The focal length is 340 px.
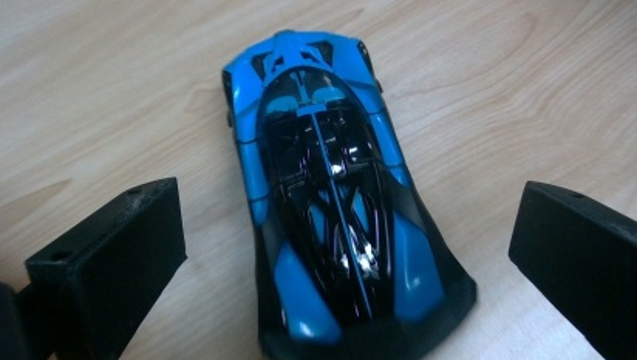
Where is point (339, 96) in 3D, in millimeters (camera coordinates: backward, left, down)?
(-131, -8, -33)

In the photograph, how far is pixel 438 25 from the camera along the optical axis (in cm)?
18.6

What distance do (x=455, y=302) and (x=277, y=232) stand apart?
2.48 inches

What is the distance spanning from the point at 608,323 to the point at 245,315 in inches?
4.41

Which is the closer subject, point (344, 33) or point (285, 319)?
point (285, 319)

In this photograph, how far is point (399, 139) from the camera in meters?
0.160

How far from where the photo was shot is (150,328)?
132 mm

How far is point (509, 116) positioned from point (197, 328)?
16.9cm

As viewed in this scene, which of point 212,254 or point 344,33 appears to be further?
point 344,33

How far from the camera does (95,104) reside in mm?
174

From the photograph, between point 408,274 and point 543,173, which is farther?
point 543,173

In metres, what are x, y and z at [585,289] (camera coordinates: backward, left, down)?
(-0.070, -0.055, 0.023)

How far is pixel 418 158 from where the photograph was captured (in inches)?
6.14

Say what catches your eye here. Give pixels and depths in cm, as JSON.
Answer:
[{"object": "blue toy car", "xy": [336, 209], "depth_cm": 11.2}]

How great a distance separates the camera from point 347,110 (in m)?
0.128

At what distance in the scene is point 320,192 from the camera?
4.53 inches

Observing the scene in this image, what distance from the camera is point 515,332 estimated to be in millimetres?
127

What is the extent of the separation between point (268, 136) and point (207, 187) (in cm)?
4.5
